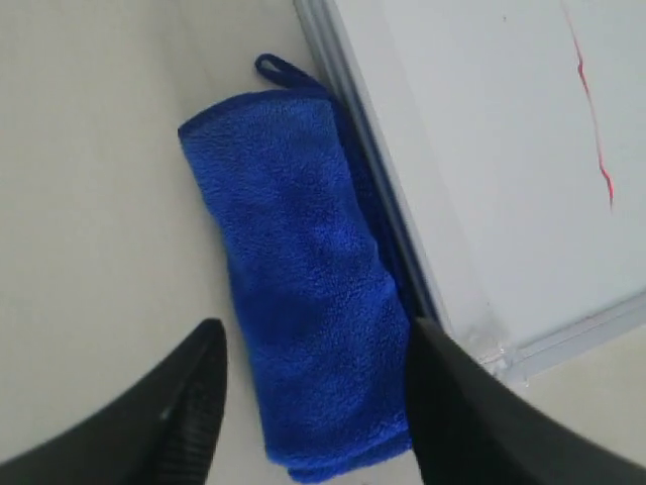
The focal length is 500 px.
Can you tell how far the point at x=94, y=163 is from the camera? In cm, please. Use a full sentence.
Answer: Seen from the camera, the point at x=94, y=163 lies at a depth of 21.8 cm.
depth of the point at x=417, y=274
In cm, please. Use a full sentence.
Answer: From the viewpoint of this photo, the point at x=417, y=274 is 21.7 cm away.
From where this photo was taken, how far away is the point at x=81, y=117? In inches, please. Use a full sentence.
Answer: The z-distance from the camera to the point at x=81, y=117 is 8.7 in.
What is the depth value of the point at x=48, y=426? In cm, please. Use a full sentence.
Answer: Looking through the camera, the point at x=48, y=426 is about 19.8 cm away.
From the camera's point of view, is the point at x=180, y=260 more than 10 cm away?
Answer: yes
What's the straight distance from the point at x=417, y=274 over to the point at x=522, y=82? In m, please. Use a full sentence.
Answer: Going straight from the point at x=417, y=274 to the point at x=522, y=82 covers 0.131 m.
